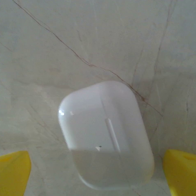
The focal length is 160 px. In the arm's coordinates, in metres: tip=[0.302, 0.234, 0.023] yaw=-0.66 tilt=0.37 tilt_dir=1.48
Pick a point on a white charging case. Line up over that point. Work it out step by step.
White charging case: pixel (105, 135)
Where the gripper would land: (96, 159)
Gap right in the picture ≈ 0.007 m
Gap up in the picture ≈ 0.018 m
Picture right, in the arm's axes = (cos(yaw), sin(yaw)) = (cos(-0.66), sin(-0.66)) = (0.790, -0.613)
Picture up, in the arm's axes = (-sin(yaw), cos(yaw)) = (0.613, 0.790)
Move = gap right * picture right + gap up * picture up = 0.007 * (0.790, -0.613) + 0.018 * (0.613, 0.790) = (0.017, 0.010) m
Goal = tip + move = (0.302, 0.234) + (0.017, 0.010) = (0.319, 0.244) m
Distance to move = sqrt(0.017^2 + 0.010^2) = 0.01972 m
Lined up to begin with (within 0.02 m)? 0.01972 < 0.02, so yes
